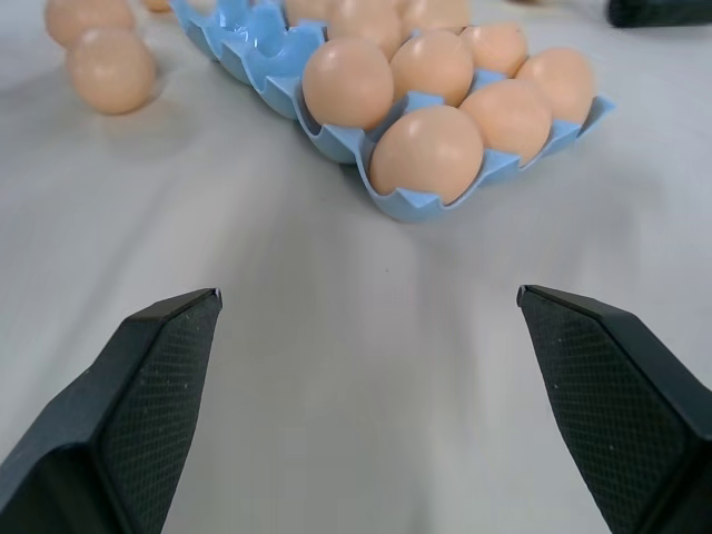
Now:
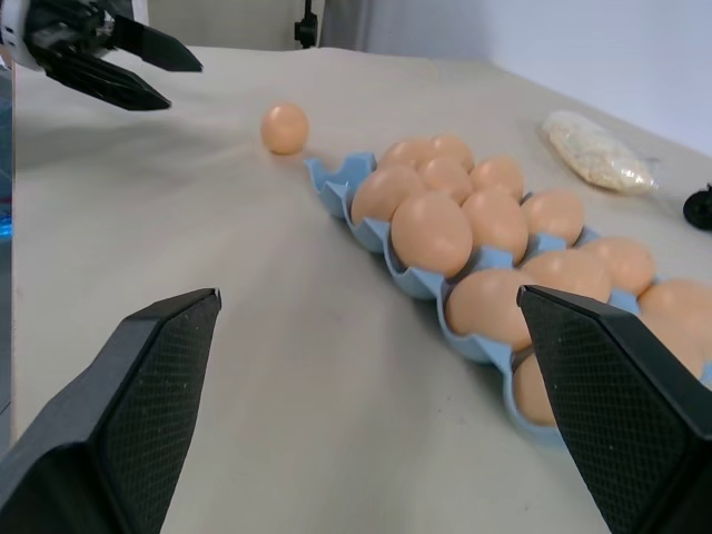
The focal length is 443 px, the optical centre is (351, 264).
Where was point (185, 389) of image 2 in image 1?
on the gripper
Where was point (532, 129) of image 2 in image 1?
out of view
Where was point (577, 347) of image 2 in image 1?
on the gripper
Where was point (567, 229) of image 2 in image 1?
[451, 28]
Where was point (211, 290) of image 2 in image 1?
on the gripper
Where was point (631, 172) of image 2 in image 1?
out of view
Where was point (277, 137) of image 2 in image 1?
out of view
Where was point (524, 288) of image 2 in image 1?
on the gripper
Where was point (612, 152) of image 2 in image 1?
out of view
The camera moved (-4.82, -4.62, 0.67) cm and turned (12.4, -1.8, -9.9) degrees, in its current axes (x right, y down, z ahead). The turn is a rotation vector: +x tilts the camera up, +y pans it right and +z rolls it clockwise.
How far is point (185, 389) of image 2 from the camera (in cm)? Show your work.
In image 1: it moves with the camera, so can't triangulate
Depth by eye ~ 8.1 cm
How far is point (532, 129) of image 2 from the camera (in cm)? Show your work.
In image 1: out of view, so can't triangulate
Depth by eye ~ 56.1 cm
